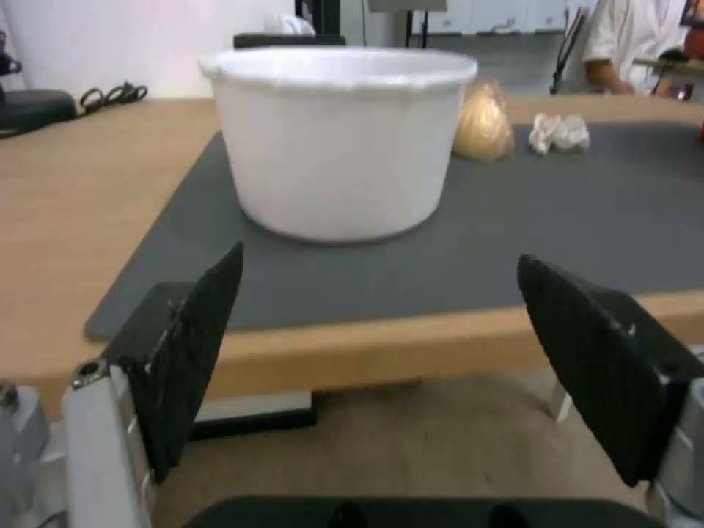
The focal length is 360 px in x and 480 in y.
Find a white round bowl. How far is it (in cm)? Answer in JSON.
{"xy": [338, 138], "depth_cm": 23.1}
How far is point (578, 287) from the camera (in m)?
0.096
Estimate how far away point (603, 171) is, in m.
0.398
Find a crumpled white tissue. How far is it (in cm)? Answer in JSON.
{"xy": [560, 133], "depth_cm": 45.6}
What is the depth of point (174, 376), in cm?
8.5
